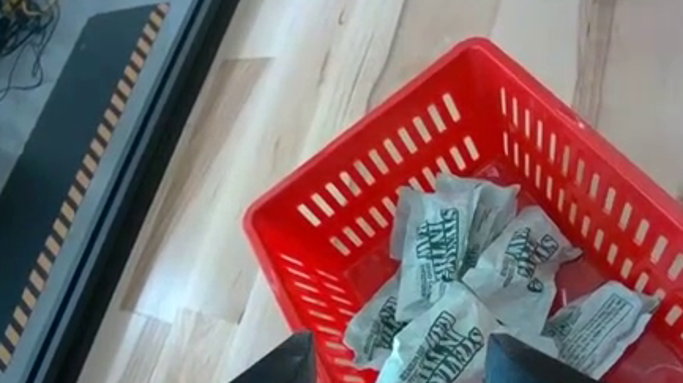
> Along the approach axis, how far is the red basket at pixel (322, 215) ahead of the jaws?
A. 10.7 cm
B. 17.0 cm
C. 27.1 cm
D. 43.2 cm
A
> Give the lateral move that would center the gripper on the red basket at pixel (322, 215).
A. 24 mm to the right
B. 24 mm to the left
B
